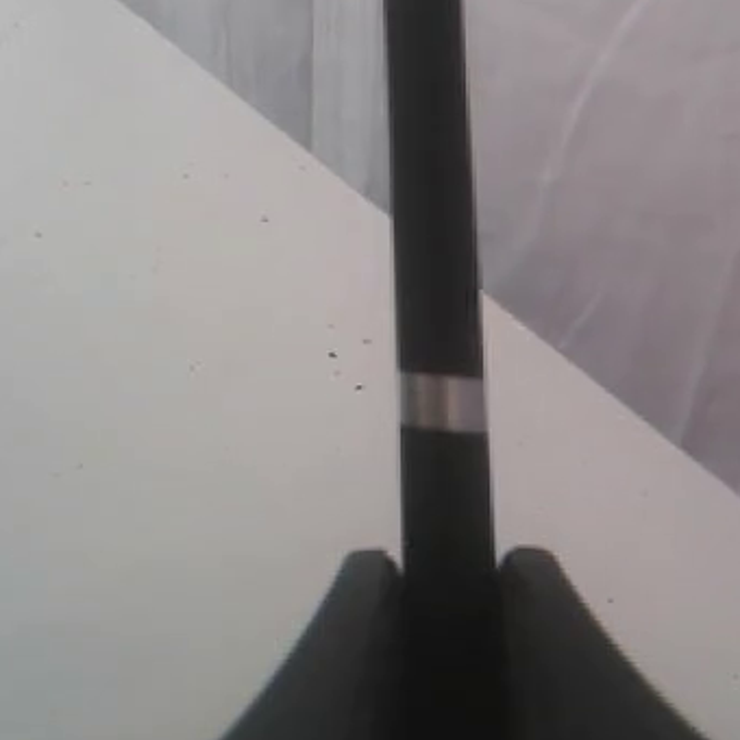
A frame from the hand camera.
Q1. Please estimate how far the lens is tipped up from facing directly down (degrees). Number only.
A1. 50

